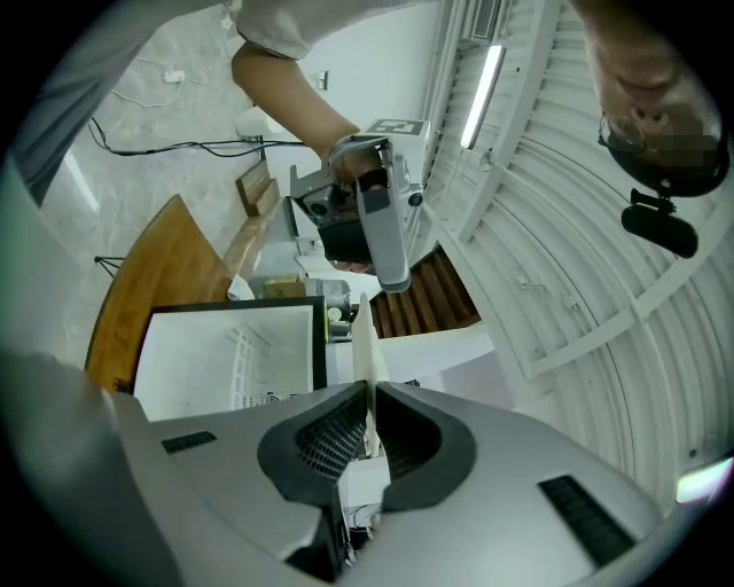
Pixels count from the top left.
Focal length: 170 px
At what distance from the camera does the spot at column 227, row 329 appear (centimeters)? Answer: 35.1 centimeters
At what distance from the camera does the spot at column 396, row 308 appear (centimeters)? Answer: 317.4 centimeters
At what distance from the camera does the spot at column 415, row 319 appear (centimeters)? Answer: 280.7 centimeters
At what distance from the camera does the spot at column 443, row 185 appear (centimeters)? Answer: 256.9 centimeters
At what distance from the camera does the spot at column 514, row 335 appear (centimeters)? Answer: 136.8 centimeters
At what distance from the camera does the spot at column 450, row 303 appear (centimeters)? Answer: 242.5 centimeters
